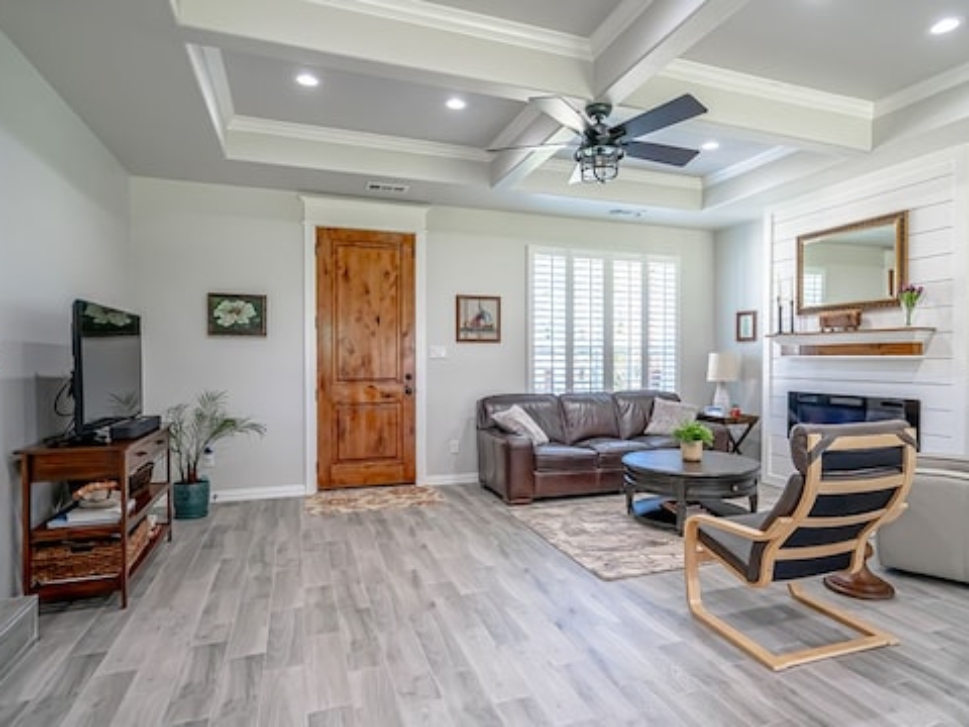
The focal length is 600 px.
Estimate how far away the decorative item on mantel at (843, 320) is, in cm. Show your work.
Edges: (818, 322), (862, 319)
True span: about 37.4 cm
Span in the image = sqrt((862 - 818)^2 + (322 - 319)^2) = 44 px
Distance = focal length * true span / span in the image = 600 * 37.4 / 44 = 510.0 cm
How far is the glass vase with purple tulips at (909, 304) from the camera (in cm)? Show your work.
Edges: (919, 285), (904, 325)
True span: about 32.5 cm
Span in the image = sqrt((919 - 904)^2 + (325 - 285)^2) = 43 px
Distance = focal length * true span / span in the image = 600 * 32.5 / 43 = 453.5 cm
